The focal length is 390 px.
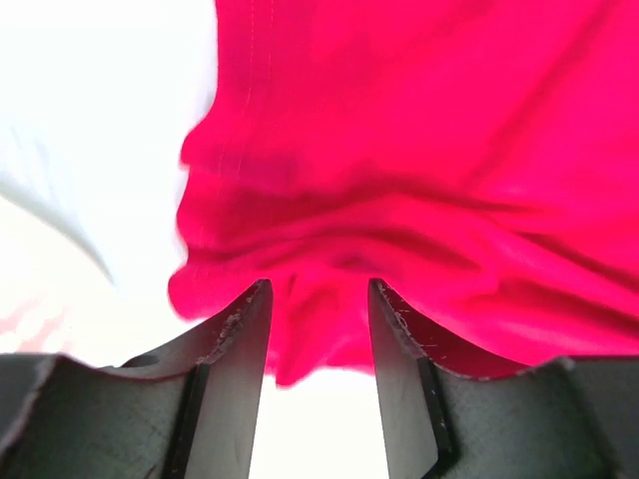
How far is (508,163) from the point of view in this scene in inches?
5.70

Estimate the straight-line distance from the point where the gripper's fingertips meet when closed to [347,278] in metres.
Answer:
0.038

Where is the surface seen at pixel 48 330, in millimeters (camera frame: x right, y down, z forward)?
(-166, 58, 235)

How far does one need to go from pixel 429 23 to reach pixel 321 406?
0.678ft

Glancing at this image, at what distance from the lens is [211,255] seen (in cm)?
18.4

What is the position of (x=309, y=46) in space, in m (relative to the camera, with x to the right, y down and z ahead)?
(-0.004, -0.068, 0.138)

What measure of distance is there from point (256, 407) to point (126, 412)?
0.254 ft

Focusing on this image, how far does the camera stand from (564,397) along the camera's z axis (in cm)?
3.6

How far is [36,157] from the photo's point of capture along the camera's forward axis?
0.582ft

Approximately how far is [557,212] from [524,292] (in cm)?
4.1

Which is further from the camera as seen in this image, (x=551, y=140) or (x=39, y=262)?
(x=39, y=262)

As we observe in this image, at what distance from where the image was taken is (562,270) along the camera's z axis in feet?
0.537

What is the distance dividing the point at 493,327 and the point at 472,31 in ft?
0.413

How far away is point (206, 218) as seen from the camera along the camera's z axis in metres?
0.179

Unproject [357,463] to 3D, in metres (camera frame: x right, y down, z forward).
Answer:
(0.025, 0.153, 0.258)

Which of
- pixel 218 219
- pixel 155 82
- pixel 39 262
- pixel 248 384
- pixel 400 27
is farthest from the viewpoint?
pixel 39 262

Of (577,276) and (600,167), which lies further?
(577,276)

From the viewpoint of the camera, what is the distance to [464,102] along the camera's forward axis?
140 mm

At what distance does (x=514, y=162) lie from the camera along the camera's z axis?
5.67 inches

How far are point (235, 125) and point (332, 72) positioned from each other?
4.4 cm

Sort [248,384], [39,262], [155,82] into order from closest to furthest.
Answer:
[248,384], [155,82], [39,262]

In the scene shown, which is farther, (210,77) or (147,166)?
(147,166)

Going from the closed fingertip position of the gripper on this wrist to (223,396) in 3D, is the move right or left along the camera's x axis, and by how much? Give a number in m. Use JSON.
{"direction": "left", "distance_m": 0.019}

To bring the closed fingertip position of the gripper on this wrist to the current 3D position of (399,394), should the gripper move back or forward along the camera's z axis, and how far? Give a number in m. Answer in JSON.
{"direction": "back", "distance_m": 0.057}

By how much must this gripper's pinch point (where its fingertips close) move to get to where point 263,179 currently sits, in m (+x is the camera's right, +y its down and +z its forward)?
(-0.023, -0.042, 0.015)

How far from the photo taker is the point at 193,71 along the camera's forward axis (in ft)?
0.484

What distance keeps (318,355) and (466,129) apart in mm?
129
